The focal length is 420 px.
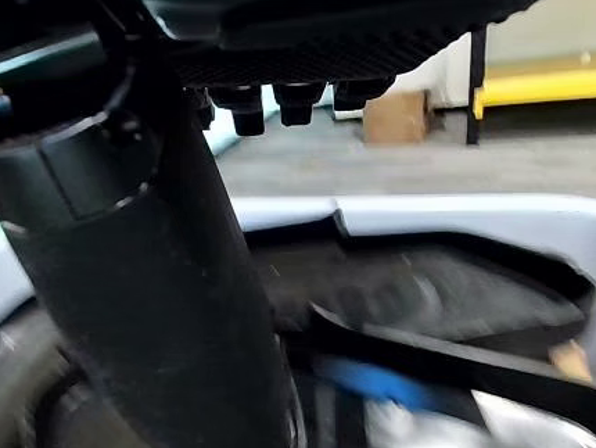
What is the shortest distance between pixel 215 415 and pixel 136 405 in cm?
1.4

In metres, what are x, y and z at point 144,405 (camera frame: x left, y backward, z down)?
(0.027, -0.070, 0.032)

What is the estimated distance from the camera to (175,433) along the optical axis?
74 mm

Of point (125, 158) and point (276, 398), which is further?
point (276, 398)

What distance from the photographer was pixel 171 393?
69 millimetres

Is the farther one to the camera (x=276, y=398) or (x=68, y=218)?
(x=276, y=398)

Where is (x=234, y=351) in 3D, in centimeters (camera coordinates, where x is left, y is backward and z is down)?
(1.1, -7.0, 2.1)

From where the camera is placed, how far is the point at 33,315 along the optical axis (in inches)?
13.45

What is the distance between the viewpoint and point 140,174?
5.2cm

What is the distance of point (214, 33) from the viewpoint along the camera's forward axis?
0.056 metres

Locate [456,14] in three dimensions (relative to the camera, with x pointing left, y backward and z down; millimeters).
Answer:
(-19, -55, -26)

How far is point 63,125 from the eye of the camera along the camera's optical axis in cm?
4.7

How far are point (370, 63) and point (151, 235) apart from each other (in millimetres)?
44

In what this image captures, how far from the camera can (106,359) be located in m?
0.064

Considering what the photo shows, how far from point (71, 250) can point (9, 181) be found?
1.1cm

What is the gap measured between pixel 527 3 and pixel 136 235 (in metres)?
0.057

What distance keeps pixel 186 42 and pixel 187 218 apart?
0.024 m

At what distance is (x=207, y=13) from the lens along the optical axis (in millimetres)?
51

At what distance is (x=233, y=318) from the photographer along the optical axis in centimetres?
6.8

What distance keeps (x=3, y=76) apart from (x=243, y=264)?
0.140 ft
